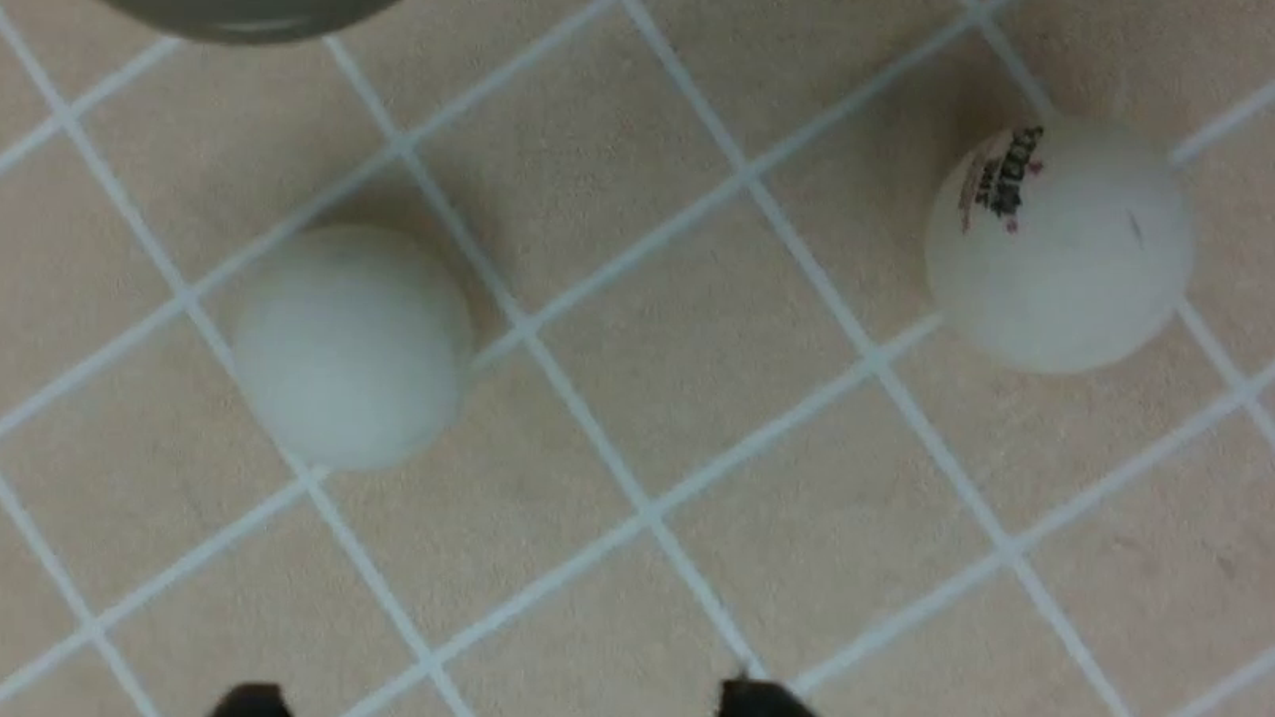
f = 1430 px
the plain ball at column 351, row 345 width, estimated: 1.5 inches
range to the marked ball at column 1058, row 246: 8.3 inches
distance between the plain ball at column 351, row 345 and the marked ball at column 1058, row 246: 4.2 inches
